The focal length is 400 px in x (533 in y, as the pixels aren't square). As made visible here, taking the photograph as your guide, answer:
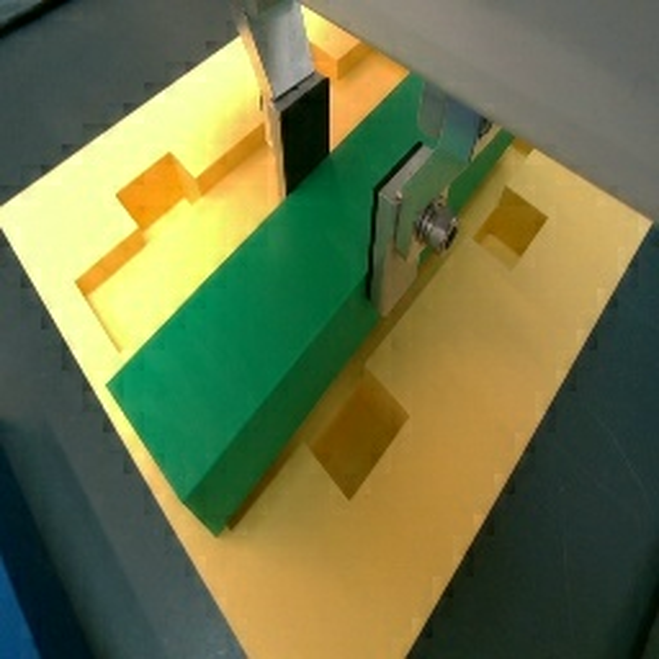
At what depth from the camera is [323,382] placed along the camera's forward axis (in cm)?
13.7

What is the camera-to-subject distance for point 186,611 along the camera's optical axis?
17.3 cm

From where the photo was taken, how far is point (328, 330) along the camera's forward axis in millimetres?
123

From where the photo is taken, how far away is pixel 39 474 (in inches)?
7.79

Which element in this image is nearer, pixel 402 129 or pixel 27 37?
pixel 402 129

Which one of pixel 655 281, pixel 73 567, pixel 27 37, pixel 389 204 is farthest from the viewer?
pixel 27 37

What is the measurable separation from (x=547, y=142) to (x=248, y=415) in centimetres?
8.3

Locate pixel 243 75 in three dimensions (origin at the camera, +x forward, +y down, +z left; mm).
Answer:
(231, -110, 46)

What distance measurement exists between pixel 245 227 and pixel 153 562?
0.409 feet

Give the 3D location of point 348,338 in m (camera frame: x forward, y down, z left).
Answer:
(0.139, 0.002, -0.009)

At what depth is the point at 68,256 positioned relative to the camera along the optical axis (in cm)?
18.2

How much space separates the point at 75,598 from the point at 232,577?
0.098 m

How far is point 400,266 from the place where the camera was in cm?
12.4

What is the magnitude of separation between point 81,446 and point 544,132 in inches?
8.75

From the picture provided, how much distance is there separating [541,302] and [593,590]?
98 millimetres

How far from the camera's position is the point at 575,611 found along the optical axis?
171 millimetres

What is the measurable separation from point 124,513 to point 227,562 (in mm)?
88

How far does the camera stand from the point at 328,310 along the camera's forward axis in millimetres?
123

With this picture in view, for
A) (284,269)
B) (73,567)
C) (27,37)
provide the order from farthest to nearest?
(27,37), (73,567), (284,269)

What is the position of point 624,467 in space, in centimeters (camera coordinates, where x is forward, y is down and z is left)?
(19.4, 5.1, -14.7)

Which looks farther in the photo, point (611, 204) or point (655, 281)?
point (655, 281)

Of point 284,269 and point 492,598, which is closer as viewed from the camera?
point 284,269

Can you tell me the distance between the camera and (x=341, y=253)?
131 mm
